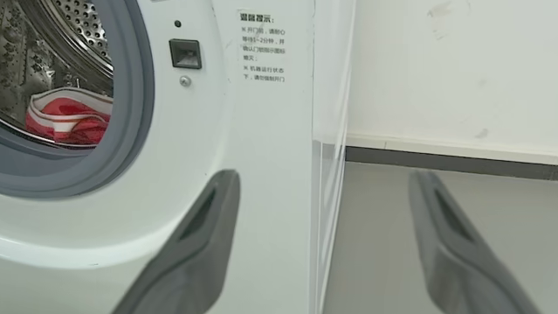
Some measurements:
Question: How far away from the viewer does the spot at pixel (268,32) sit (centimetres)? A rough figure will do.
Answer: 29

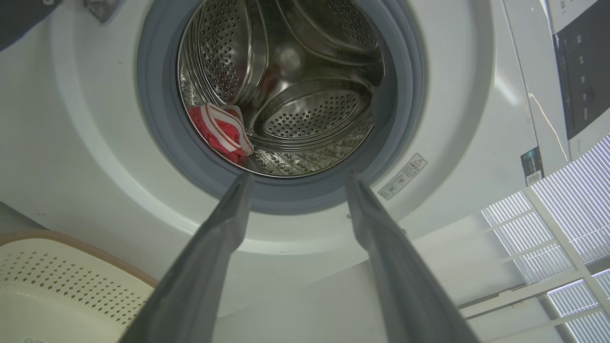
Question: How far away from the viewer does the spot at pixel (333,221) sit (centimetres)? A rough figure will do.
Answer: 40

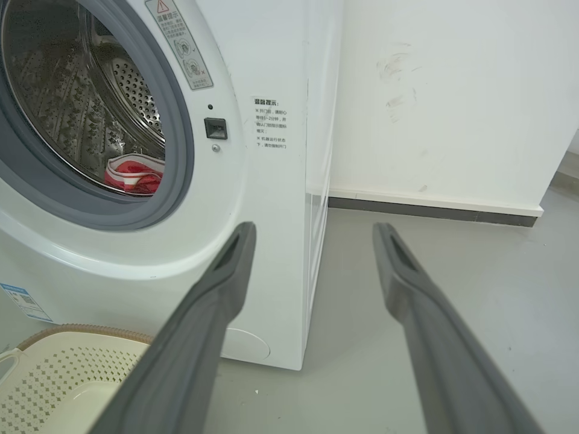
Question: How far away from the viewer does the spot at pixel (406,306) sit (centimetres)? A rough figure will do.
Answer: 8

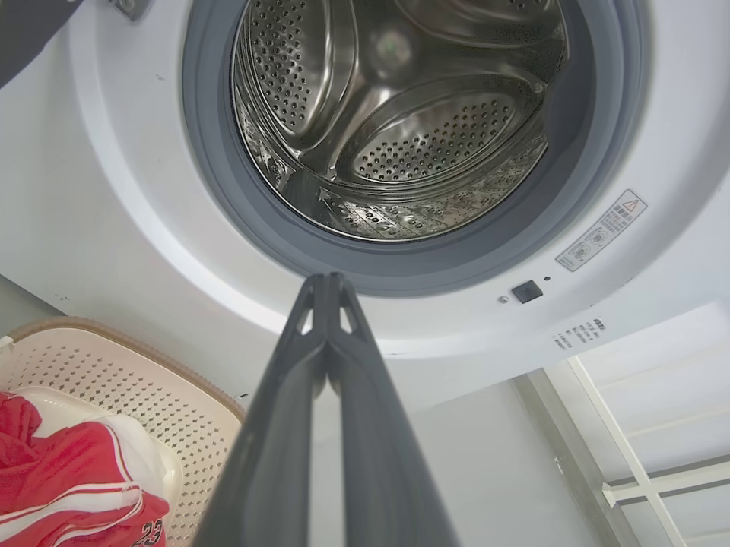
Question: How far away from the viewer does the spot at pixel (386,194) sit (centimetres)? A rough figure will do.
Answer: 76

